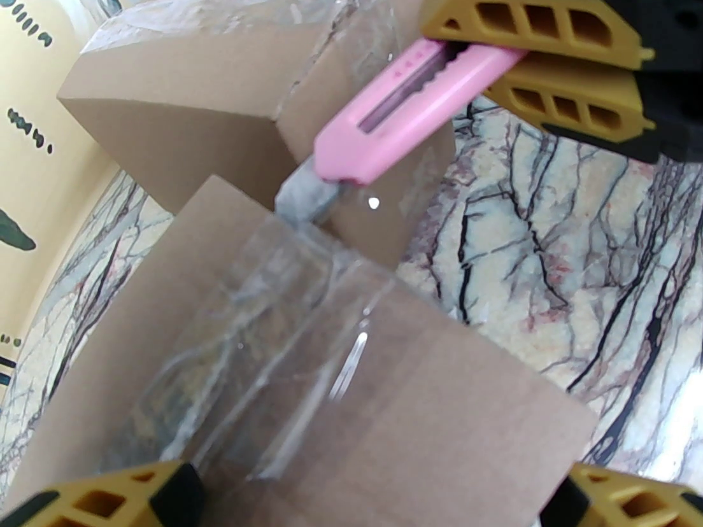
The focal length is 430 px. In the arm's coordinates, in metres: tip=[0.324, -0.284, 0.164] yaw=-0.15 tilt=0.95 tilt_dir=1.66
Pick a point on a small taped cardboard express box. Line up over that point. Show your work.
Small taped cardboard express box: pixel (374, 452)
Spot straight below the gripper: (347, 476)
Error right in the picture ≈ 0.008 m
Error up in the picture ≈ 0.005 m
Picture right, in the arm's axes = (cos(yaw), sin(yaw)) = (cos(-0.15), sin(-0.15)) = (0.989, -0.149)
Picture up, in the arm's axes = (-sin(yaw), cos(yaw)) = (0.149, 0.989)
Move = error right * picture right + error up * picture up = 0.008 * (0.989, -0.149) + 0.005 * (0.149, 0.989) = (0.009, 0.004) m
Goal = tip + move = (0.324, -0.284) + (0.009, 0.004) = (0.333, -0.280) m
Distance to move = sqrt(0.009^2 + 0.004^2) = 0.010 m
Lined up before moving (within 0.02 m)? 0.010 < 0.02, so yes
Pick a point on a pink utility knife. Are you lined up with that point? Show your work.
Pink utility knife: pixel (434, 79)
Spot straight below the gripper: (347, 476)
Error right in the picture ≈ 0.032 m
Error up in the picture ≈ 0.093 m
Picture right, in the arm's axes = (cos(yaw), sin(yaw)) = (cos(-0.15), sin(-0.15)) = (0.989, -0.149)
Picture up, in the arm's axes = (-sin(yaw), cos(yaw)) = (0.149, 0.989)
Move = error right * picture right + error up * picture up = 0.032 * (0.989, -0.149) + 0.093 * (0.149, 0.989) = (0.046, 0.087) m
Goal = tip + move = (0.324, -0.284) + (0.046, 0.087) = (0.370, -0.197) m
Distance to move = sqrt(0.046^2 + 0.087^2) = 0.098 m
Lined up (within 0.02 m)? 0.098 >= 0.02, so no
